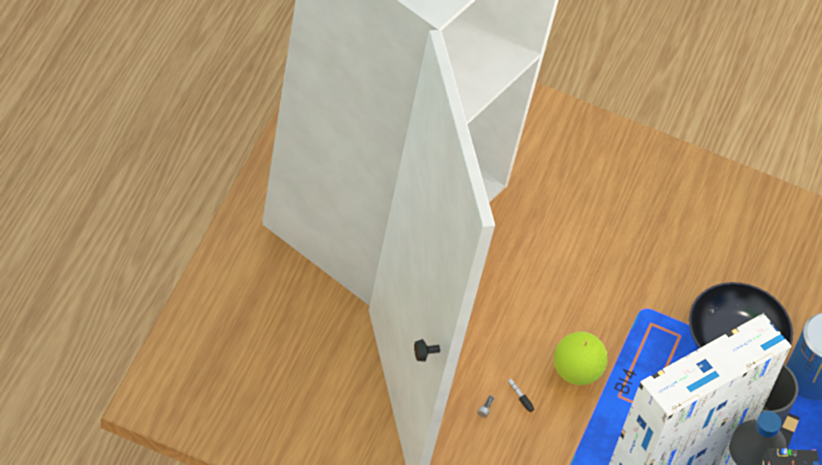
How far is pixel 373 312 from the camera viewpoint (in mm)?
3552

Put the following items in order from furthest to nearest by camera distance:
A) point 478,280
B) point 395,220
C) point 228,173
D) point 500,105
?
point 228,173
point 500,105
point 395,220
point 478,280

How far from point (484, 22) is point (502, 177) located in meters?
0.290

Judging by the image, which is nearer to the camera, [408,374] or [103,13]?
[408,374]

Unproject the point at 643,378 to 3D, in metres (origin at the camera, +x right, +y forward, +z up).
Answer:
(0.307, 3.578, -0.193)

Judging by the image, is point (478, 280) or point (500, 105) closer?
point (478, 280)

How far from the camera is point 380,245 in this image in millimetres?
3476

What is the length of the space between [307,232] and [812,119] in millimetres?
1555

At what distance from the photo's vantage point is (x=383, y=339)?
351.0 cm

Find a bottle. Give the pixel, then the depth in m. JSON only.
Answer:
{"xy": [754, 440], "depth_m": 3.365}

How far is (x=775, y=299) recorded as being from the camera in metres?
3.632

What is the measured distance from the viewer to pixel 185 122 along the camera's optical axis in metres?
4.672

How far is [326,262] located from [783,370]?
2.025 feet

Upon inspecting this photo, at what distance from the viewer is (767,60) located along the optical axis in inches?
193.84

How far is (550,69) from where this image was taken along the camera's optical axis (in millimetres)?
4845

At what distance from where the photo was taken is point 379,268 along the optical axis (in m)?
3.490

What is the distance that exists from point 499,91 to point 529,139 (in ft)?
1.150

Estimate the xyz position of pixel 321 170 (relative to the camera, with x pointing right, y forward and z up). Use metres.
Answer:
(-0.114, 3.457, 0.080)

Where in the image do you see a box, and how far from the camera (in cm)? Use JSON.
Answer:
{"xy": [703, 399], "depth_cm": 324.8}
